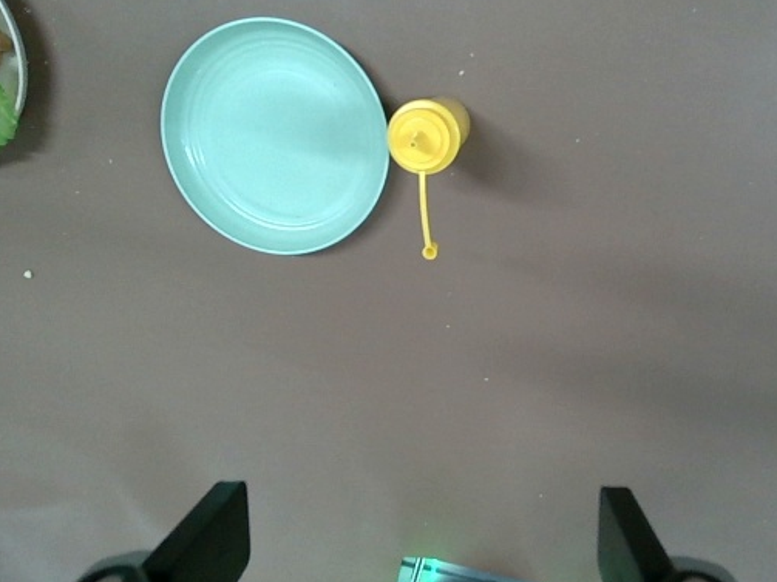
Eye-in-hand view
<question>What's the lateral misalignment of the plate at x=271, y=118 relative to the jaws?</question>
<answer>Probably 6.3in to the left.</answer>
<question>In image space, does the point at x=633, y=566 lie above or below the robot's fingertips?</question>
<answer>In the 2D image, the point at x=633, y=566 is below the robot's fingertips.</answer>
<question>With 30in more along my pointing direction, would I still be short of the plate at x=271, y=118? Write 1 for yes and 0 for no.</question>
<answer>0</answer>
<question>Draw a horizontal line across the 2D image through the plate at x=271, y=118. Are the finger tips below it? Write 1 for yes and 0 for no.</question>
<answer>1.</answer>
